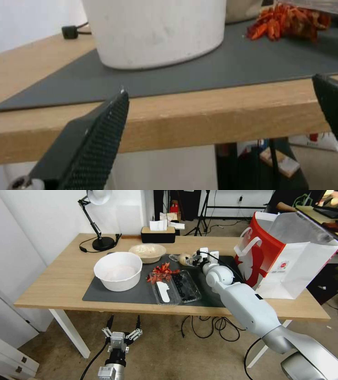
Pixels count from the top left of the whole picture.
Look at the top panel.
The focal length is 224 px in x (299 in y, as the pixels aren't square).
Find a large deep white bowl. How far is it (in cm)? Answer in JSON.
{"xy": [154, 13], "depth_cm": 25.0}
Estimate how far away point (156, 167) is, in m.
0.977
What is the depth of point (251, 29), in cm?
35.8
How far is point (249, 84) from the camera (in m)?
0.190
